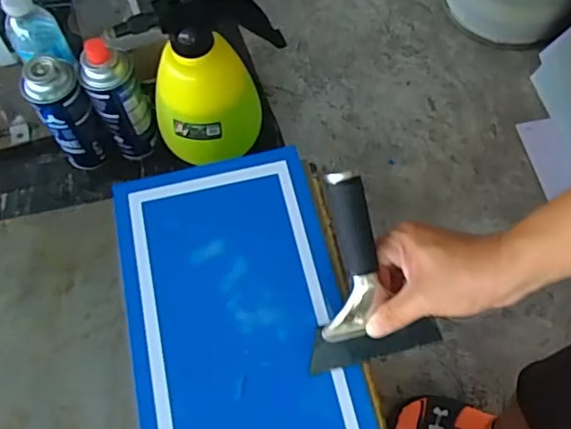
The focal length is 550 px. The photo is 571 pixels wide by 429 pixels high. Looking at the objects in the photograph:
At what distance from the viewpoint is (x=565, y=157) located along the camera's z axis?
4.744ft

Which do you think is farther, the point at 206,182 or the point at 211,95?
the point at 211,95

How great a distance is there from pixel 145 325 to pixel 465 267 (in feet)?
0.987

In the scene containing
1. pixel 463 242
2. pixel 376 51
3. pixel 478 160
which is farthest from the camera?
pixel 376 51

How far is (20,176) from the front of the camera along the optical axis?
794mm

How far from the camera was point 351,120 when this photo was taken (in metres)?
1.511

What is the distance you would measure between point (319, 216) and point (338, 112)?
1.001 m

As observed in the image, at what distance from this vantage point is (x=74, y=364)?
510 millimetres

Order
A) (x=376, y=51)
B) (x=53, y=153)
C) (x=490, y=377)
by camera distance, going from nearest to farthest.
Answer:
(x=53, y=153), (x=490, y=377), (x=376, y=51)

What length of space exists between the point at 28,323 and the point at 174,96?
30.2cm

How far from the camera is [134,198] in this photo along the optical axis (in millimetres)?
574

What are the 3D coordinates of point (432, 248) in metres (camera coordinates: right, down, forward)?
(0.115, 0.027, 0.428)

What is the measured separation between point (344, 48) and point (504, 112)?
48.3cm

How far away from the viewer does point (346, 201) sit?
1.449 feet

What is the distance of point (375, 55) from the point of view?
5.255ft

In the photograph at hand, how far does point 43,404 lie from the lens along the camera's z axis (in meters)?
0.494

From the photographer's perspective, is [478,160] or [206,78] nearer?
[206,78]

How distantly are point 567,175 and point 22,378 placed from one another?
1.375m

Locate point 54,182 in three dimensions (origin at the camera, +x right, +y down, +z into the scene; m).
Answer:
(-0.328, -0.046, 0.786)

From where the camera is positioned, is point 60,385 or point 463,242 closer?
point 463,242

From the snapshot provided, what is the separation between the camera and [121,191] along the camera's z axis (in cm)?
57.6

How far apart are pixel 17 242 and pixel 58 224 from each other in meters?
0.043

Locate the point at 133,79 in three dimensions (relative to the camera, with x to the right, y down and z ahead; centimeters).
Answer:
(-19.0, -16.9, 68.9)
